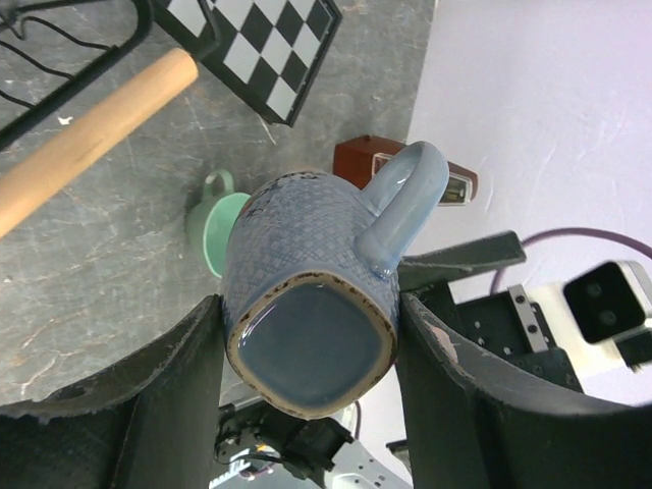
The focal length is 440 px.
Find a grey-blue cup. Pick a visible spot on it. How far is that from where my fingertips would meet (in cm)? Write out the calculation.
Where the fingertips would meet: at (312, 301), depth ≈ 14.9 cm
Grey-blue cup: at (324, 233), depth ≈ 12.5 cm
Forward = object depth − fingertip depth = 12.5 − 14.9 = -2.4 cm
Right of the fingertips ≈ 0.4 cm
Down from the fingertips ≈ -2.2 cm
Total distance = √(forward² + right² + down²) = √((-2.4)² + 0.4² + (-2.2)²) = 3.3 cm
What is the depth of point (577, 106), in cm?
69.8
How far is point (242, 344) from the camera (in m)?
0.120
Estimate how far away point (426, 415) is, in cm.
10.0
